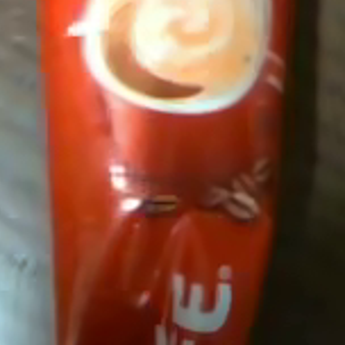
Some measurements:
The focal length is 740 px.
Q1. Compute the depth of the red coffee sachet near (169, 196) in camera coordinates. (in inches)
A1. 2.9 in.

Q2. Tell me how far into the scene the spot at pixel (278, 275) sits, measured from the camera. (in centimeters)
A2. Roughly 9.5 cm from the viewpoint.

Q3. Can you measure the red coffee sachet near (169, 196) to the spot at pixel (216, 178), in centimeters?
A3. Close to 0.5 cm.

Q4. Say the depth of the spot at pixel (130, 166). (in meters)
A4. Close to 0.074 m.

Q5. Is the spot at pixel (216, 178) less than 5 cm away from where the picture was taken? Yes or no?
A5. no

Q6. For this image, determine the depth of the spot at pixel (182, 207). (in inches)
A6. Roughly 2.9 in.

